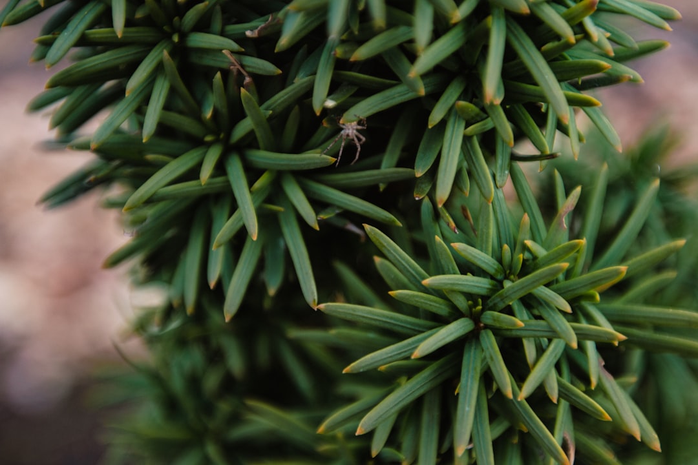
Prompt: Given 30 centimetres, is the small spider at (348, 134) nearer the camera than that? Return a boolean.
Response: True

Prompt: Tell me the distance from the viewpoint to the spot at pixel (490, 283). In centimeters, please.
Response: Close to 19.5 centimetres.

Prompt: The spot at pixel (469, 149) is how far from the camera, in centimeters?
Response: 19.5 centimetres, roughly.

